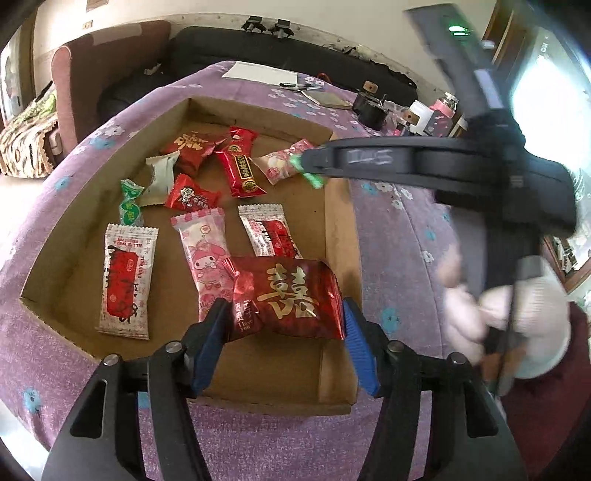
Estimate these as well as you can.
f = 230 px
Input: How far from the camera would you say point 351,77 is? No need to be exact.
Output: 46 in or so.
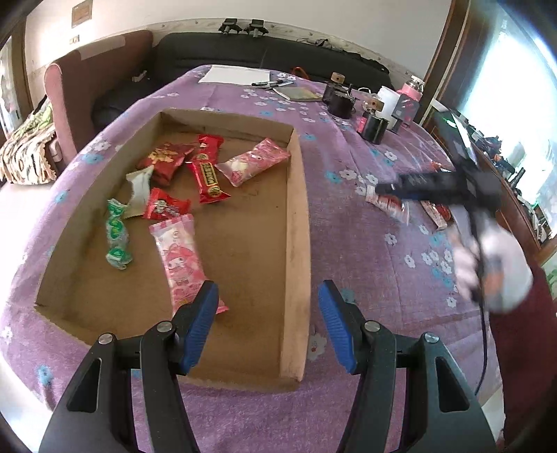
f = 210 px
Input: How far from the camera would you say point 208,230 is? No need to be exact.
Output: 8 in or so.
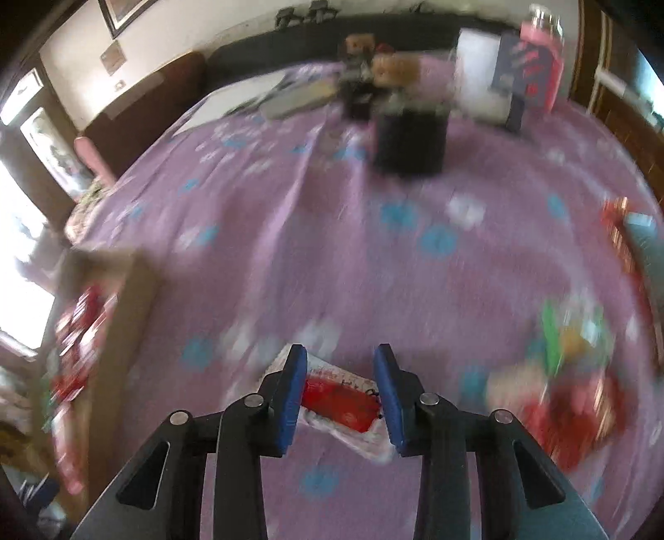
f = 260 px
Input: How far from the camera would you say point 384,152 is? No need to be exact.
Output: 6 in or so.
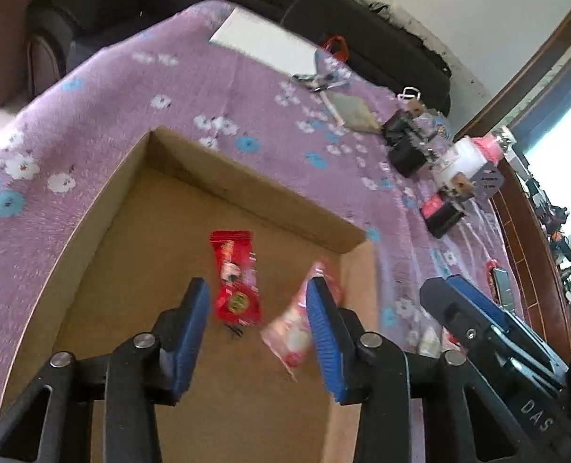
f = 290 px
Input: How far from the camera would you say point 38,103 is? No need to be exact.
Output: 6 in or so.
